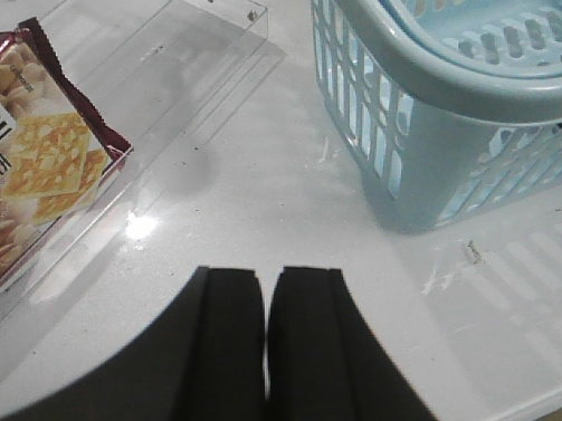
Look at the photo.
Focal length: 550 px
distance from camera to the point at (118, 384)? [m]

Looks like 0.074 metres.

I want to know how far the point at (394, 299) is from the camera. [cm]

I'd say 36.4 centimetres.

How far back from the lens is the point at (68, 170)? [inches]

Somewhere near 14.2 inches.

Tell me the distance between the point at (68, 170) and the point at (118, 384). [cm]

Somewhere around 31.5 centimetres.

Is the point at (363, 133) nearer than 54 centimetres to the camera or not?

yes

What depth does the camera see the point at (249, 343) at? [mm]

Roughly 90 millimetres from the viewpoint.

